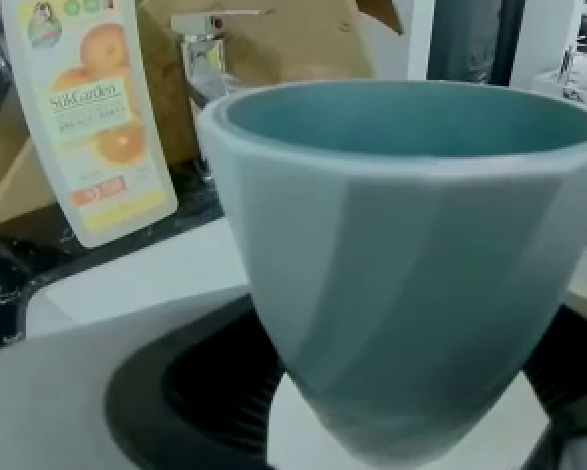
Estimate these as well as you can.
### Give me the range from the camera to point column 395, row 27.
39.0 cm

### Estimate depth: point column 376, row 366.
7.3 cm

### What's the depth of point column 232, row 252 in this frame?
29.3 cm

### Measure how far point column 376, row 366 and point column 292, row 312 are from each other.
2.4 cm

### Where along the depth axis is point column 292, row 312, counting from the camera?
7.6 cm

### From where this photo was taken, how far away is point column 240, row 1?
26.8 cm

### Work out which of point column 549, row 67 and point column 143, row 25 is closer to the camera.
Point column 143, row 25

